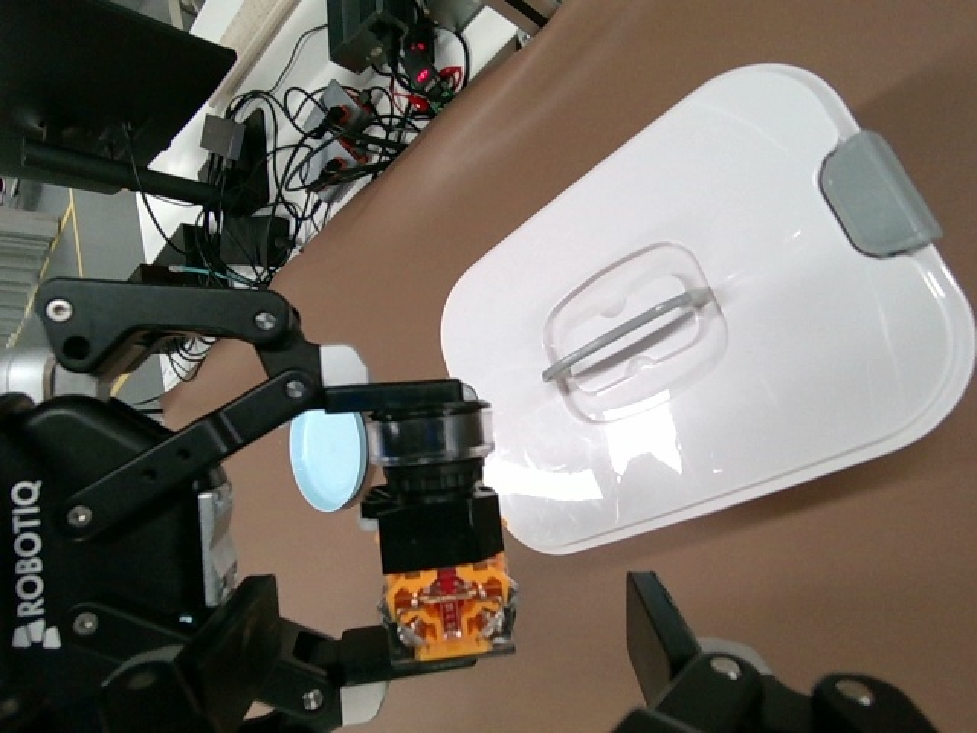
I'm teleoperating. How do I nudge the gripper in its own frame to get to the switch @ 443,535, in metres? Shift 0.004 meters left, 0.006 meters up and 0.020 meters forward.
